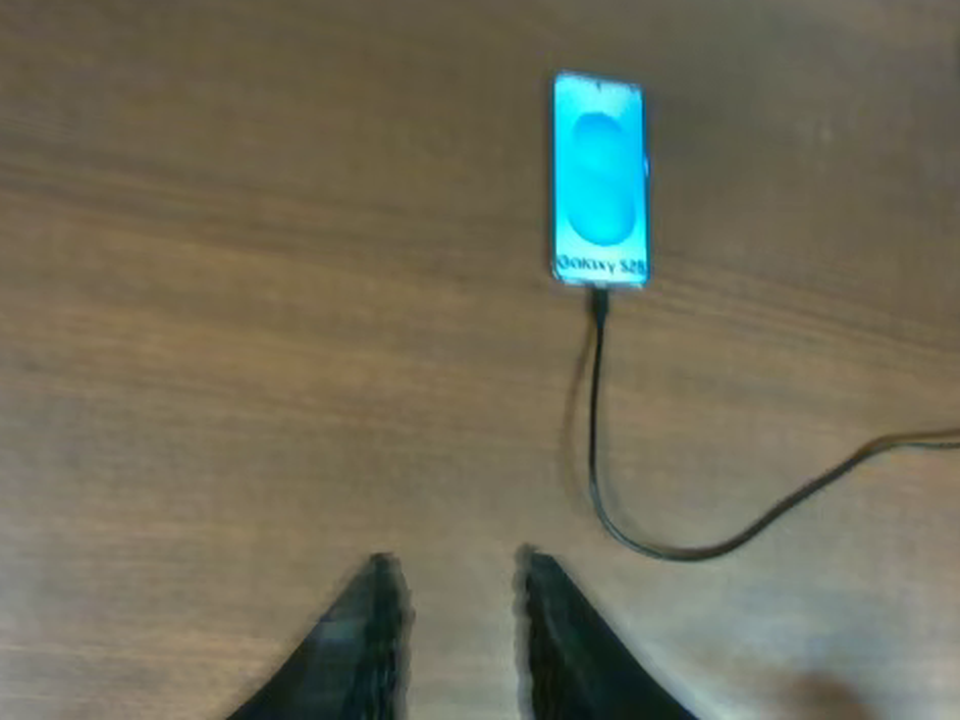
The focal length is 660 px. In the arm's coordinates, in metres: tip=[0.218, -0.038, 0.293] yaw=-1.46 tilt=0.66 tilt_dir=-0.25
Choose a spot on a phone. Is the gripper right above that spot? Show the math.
Phone: at (600, 158)
Where the gripper would land: (327, 486)
Offset right in the picture: about 0.174 m
Offset up in the picture: about 0.221 m
Picture right, in the arm's axes = (cos(yaw), sin(yaw)) = (cos(-1.46), sin(-1.46)) = (0.111, -0.994)
Picture up, in the arm's axes = (-sin(yaw), cos(yaw)) = (0.994, 0.111)
Move = offset right * picture right + offset up * picture up = 0.174 * (0.111, -0.994) + 0.221 * (0.994, 0.111) = (0.239, -0.148) m
Target = tip + move = (0.218, -0.038) + (0.239, -0.148) = (0.457, -0.186) m
Length of the move = sqrt(0.239^2 + (-0.148)^2) = 0.281 m
Lined up (within 0.02 m)? 0.281 >= 0.02, so no
